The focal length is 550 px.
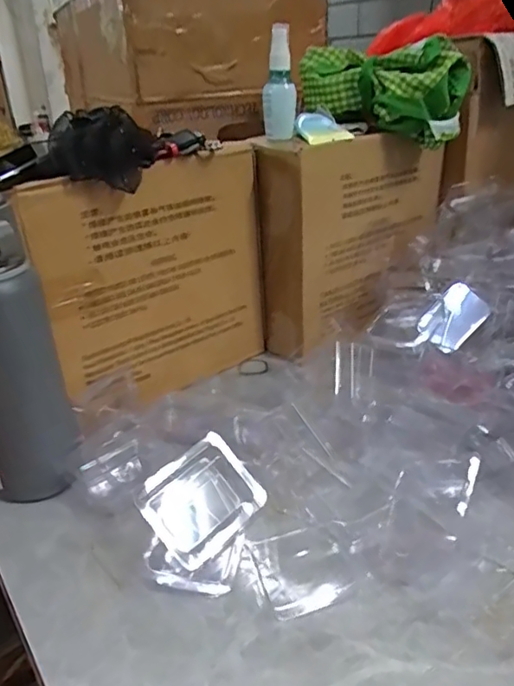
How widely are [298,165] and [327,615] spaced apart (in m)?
0.451

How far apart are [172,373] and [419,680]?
423 mm

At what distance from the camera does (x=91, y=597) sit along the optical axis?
423 millimetres

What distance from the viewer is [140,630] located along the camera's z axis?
1.301 feet

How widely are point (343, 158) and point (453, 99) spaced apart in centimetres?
14.5

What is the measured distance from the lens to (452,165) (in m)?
0.762

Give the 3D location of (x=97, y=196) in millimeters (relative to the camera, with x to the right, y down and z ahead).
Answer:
(-159, -146, 544)

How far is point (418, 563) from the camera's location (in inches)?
17.06

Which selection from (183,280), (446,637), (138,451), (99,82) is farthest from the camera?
(99,82)

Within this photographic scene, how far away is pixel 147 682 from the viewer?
36.2 cm

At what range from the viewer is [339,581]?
0.419 metres

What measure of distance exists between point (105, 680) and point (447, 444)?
34.9 cm

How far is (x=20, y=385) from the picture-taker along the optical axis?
1.746ft

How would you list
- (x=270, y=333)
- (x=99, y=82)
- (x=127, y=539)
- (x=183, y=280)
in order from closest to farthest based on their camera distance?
(x=127, y=539), (x=183, y=280), (x=270, y=333), (x=99, y=82)

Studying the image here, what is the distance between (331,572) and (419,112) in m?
0.515

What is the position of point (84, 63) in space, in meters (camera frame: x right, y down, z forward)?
(-0.321, -0.518, 1.017)

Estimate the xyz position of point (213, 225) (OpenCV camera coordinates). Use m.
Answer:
(-0.051, -0.137, 0.639)

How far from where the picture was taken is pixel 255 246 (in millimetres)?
691

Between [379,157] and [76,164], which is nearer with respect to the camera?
[76,164]

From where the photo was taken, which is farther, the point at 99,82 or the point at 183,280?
the point at 99,82

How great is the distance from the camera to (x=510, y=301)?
2.025 feet

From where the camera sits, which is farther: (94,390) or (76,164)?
(94,390)

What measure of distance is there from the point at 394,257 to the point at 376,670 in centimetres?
55.3
